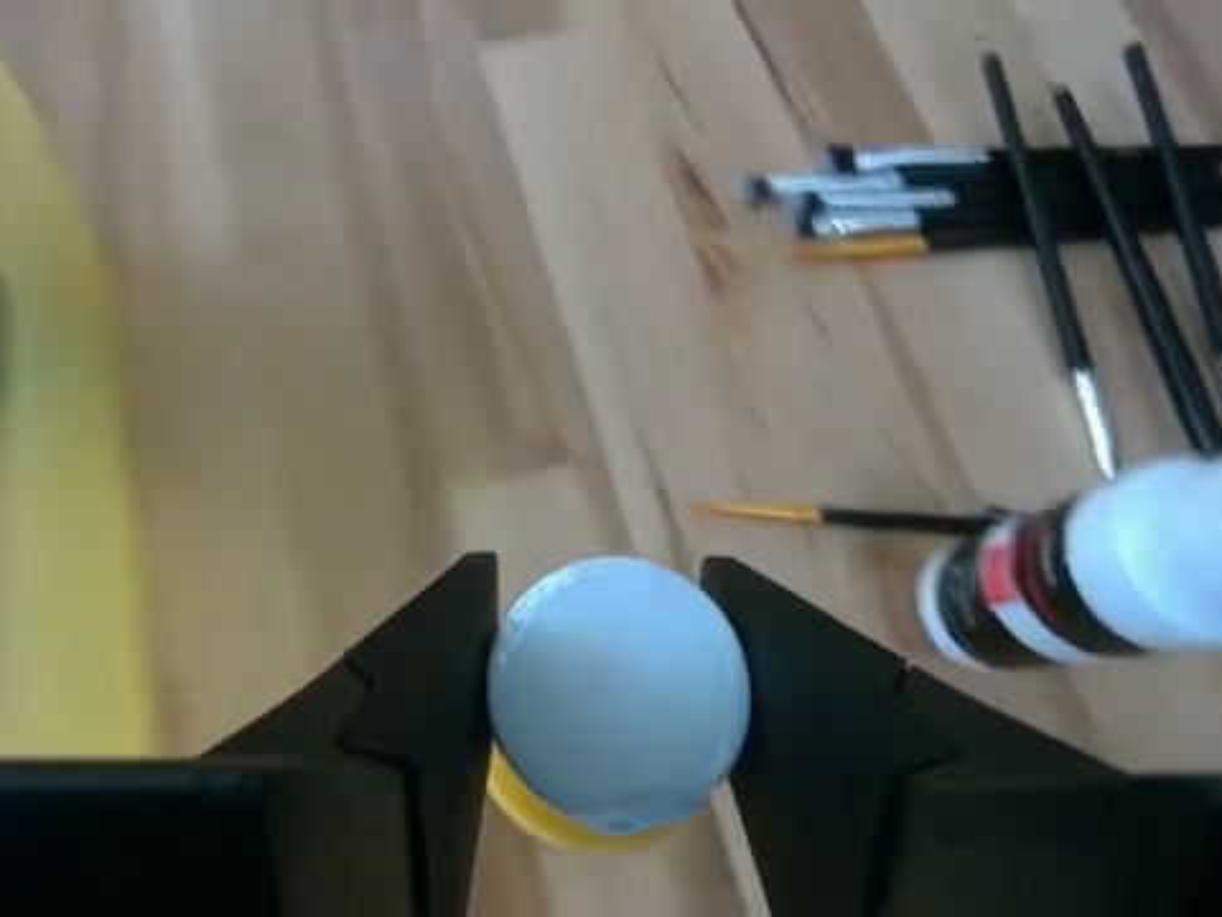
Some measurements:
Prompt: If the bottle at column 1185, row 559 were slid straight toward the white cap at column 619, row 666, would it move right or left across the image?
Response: left

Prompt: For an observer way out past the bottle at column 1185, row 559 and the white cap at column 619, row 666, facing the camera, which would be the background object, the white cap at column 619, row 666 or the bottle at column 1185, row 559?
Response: the white cap

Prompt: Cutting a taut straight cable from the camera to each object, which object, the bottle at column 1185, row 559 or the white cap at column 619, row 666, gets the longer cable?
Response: the bottle

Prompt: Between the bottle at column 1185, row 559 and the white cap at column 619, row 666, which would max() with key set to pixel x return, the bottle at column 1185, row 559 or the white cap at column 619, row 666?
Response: the bottle

